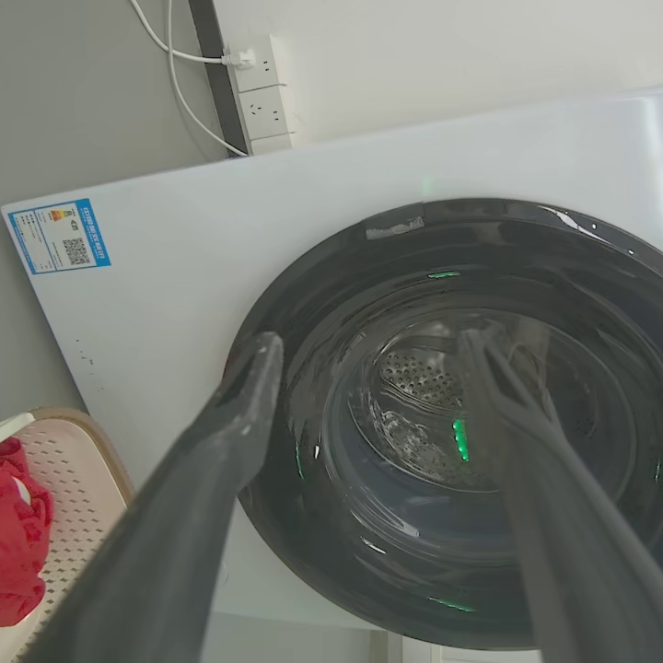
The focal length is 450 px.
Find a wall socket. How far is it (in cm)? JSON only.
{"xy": [261, 98], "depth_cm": 103.5}
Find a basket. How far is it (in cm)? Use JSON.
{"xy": [69, 460], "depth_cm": 42.8}
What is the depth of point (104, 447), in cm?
42.7
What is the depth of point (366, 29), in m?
0.937
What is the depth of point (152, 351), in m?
0.503
